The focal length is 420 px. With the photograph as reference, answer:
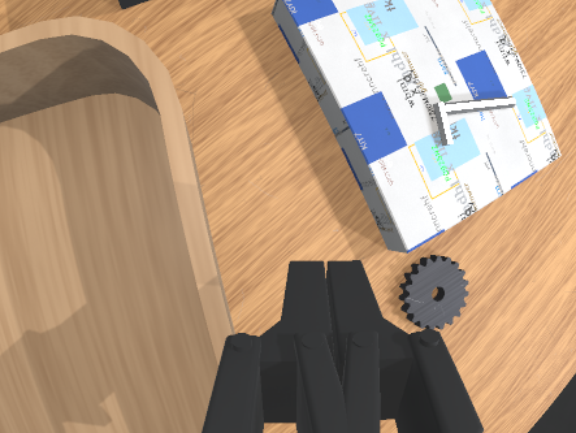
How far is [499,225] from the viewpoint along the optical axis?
250mm

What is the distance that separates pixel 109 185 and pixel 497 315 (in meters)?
0.25

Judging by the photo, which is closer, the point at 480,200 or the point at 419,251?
the point at 480,200

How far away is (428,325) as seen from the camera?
0.763ft

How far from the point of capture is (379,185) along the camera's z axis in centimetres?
20.7

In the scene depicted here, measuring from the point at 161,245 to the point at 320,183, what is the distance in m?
0.09

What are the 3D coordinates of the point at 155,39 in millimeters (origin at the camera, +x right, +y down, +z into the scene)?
(-74, -99, 213)

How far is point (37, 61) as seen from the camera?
0.14 metres

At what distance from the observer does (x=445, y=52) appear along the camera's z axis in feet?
0.70

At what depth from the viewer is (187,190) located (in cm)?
13.7

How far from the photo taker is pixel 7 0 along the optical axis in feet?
0.64

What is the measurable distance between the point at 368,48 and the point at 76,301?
205 millimetres

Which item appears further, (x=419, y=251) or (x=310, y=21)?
(x=419, y=251)

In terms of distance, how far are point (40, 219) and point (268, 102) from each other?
14.0 cm

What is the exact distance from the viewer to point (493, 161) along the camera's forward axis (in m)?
0.22

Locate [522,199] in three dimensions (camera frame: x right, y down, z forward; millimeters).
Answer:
(158, -12, 254)
